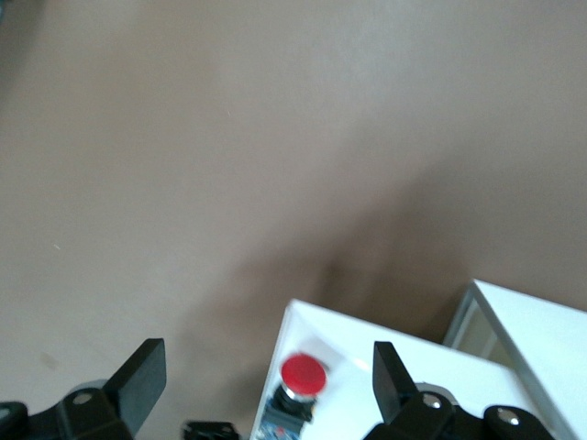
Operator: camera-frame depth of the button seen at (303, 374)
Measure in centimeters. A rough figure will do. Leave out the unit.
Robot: 27
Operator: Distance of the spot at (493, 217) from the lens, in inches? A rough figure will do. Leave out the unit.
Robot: 15
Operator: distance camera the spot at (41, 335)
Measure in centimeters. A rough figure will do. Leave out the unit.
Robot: 56
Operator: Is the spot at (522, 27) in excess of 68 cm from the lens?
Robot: nope
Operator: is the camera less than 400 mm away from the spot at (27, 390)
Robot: nope
